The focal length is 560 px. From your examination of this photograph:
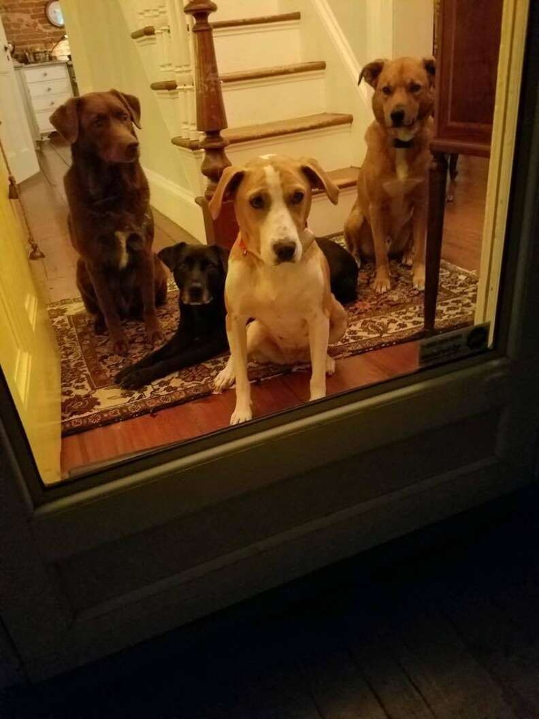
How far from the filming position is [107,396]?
1.72m

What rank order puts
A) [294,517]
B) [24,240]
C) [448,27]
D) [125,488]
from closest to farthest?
[125,488] → [294,517] → [448,27] → [24,240]

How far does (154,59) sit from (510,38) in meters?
2.43

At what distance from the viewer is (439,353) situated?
3.54 ft

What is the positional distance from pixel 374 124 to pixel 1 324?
1768 millimetres

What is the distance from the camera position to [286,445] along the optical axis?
973 mm

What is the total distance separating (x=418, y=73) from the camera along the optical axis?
208 cm

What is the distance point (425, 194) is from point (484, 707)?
72.6 inches

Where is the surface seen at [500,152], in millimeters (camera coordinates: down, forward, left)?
(-362, 982, -405)

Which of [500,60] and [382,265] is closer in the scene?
[500,60]

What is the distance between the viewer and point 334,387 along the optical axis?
1637 millimetres

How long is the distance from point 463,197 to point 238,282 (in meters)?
1.96

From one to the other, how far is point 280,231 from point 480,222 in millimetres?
1497

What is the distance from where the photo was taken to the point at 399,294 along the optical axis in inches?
87.4

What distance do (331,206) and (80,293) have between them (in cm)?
128

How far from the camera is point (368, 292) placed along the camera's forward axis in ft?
7.44

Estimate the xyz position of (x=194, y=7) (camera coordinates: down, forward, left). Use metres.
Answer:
(-1.17, 1.86, 0.25)

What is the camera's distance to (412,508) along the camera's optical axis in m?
1.15

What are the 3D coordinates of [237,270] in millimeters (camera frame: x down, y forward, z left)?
(-225, 1416, 80)

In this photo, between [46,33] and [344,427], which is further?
[46,33]

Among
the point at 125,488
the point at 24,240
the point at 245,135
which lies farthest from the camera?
the point at 245,135

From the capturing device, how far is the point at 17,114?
477 cm

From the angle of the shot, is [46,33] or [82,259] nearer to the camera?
[82,259]
